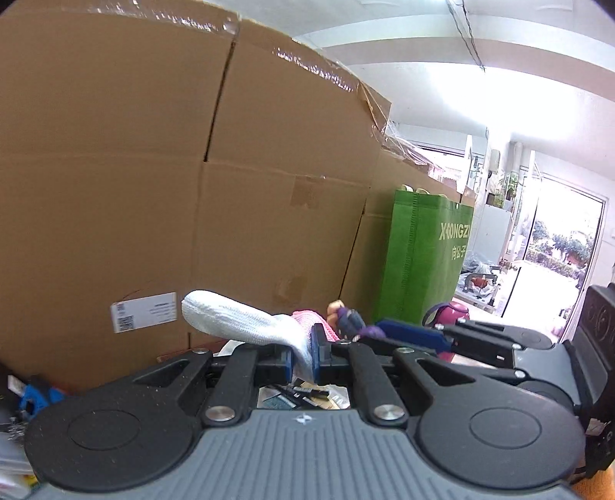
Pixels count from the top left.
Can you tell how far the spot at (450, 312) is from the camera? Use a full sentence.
The camera sees the spot at (450, 312) at a depth of 43.3 cm.
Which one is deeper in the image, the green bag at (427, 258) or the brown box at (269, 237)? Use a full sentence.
Given the brown box at (269, 237) and the green bag at (427, 258), the farther one from the lens is the green bag.
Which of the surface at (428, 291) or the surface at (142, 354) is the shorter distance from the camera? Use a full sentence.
Weighing the surface at (428, 291) against the surface at (142, 354) for camera distance, the nearer is the surface at (142, 354).
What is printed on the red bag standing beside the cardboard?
The bag beside the cardboard is green, not red, and it has pale lettering on it.
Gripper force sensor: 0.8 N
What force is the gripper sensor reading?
The gripper force sensor reads 0.8 N.
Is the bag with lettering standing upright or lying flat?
Standing upright.
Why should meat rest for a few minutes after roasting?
Resting helps the meat keep its juices when it is cut.
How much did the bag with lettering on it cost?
Can't tell from the photo.
